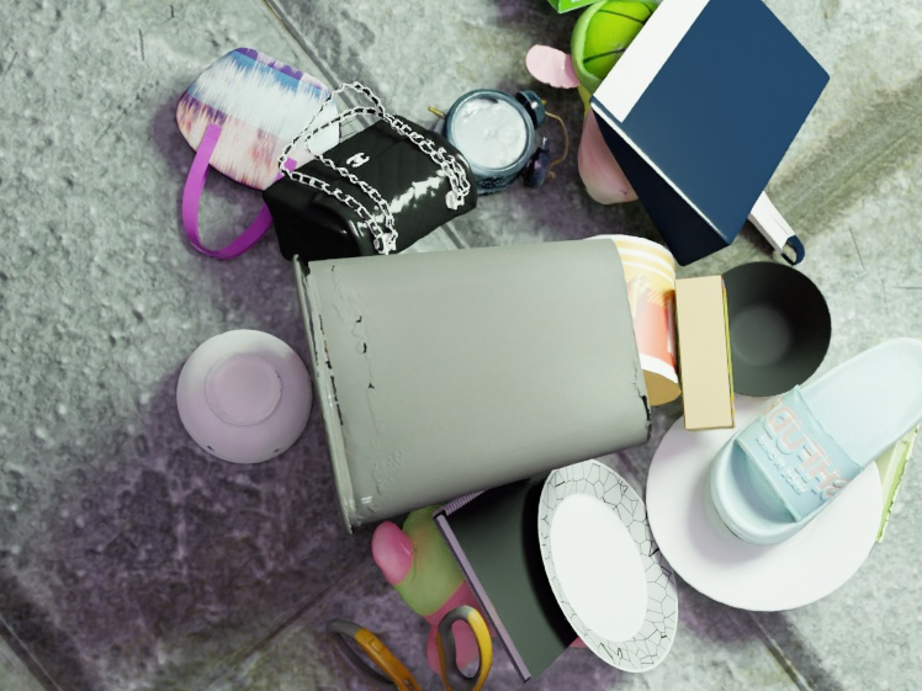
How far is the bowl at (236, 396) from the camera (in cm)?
94.1
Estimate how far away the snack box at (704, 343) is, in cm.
98.7
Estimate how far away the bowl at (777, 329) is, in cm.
104.9
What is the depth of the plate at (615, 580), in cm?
96.8
